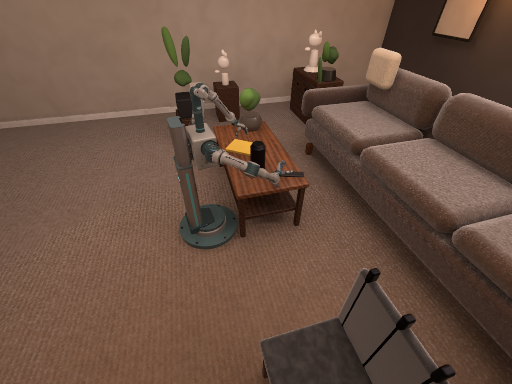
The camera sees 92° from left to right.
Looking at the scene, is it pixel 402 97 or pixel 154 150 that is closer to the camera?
pixel 402 97

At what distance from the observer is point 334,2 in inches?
163.71

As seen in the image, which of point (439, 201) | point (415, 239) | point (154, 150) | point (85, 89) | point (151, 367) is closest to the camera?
point (151, 367)

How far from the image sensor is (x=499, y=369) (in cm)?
150.9

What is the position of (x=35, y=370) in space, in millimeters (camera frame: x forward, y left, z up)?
(1485, 1319, -1068)

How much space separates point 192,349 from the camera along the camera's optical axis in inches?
62.11

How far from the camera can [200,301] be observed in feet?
5.961

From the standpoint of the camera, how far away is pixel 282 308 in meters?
1.783

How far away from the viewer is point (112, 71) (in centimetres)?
391.3

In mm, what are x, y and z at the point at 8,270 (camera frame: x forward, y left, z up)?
(2000, 1993, -632)

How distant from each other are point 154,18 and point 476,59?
14.886 ft

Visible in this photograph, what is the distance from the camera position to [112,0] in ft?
11.184

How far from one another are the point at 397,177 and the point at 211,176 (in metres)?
1.960

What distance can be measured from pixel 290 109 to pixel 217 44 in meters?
1.639

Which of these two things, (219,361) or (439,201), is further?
(439,201)

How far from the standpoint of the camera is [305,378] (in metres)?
1.088

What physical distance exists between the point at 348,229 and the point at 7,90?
16.841 feet

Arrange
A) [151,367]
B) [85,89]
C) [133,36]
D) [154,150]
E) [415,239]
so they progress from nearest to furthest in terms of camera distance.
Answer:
[151,367] → [415,239] → [154,150] → [133,36] → [85,89]

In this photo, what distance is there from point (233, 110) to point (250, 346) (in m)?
3.459

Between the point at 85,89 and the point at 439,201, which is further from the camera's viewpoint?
the point at 85,89

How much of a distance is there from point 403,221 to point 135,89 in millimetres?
4332

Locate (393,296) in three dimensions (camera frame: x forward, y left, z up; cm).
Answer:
(185.8, -102.9, -78.2)

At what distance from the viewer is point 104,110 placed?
13.864ft
